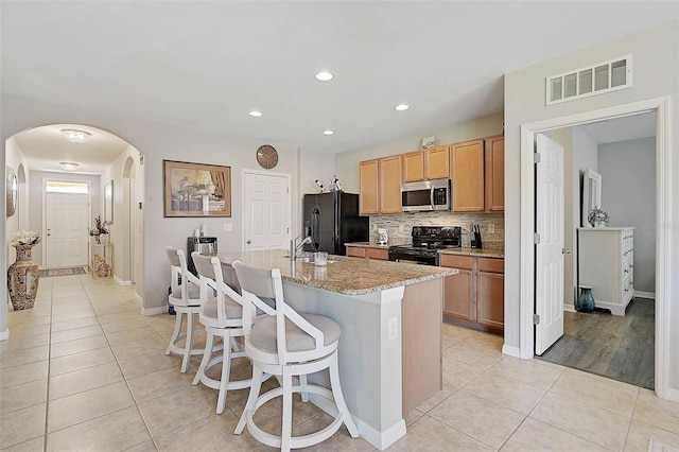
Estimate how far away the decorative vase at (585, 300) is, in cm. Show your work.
Edge pixels: (586, 286), (586, 312)
Real span ~ 35.1 cm
Apparent span = 312 - 286 = 26 px
Focal length ~ 330 px
Distance from the camera = focal length * real span / apparent span = 330 * 35.1 / 26 = 445.5 cm
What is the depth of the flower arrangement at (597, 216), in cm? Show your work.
Edge pixels: (587, 218), (609, 218)
Real span ~ 33.1 cm
Apparent span = 609 - 587 = 22 px
Distance from the camera = focal length * real span / apparent span = 330 * 33.1 / 22 = 496.5 cm
